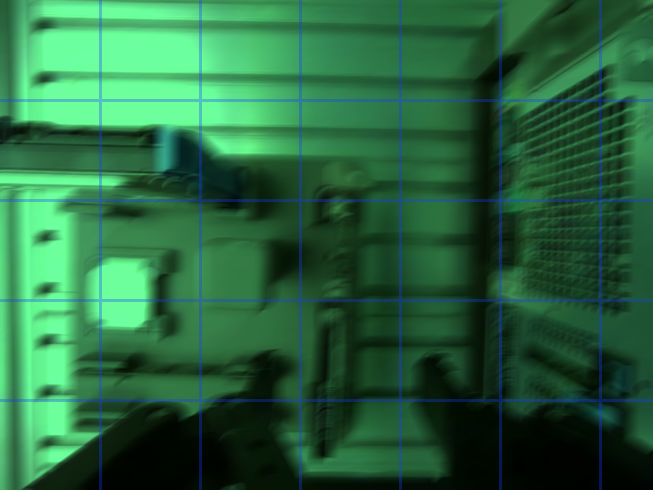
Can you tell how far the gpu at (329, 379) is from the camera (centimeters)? Roughly 22.9 cm.
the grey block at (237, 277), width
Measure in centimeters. It's about 2.9 cm across.
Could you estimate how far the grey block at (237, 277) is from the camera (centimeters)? Maybe 16.1 cm.
